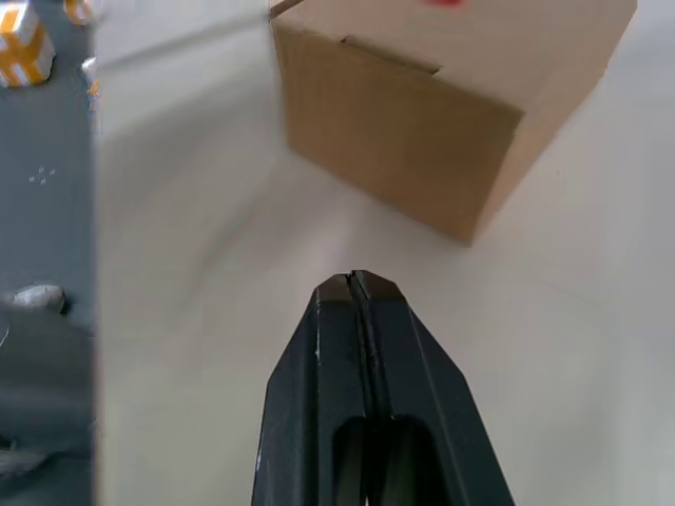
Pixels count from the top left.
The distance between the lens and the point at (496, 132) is 0.113 metres.
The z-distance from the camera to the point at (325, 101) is 0.146 metres.
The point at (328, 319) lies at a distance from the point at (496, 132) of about 0.077 metres.
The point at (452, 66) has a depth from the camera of 0.114 metres.
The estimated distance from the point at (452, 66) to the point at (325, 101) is 0.048 metres.
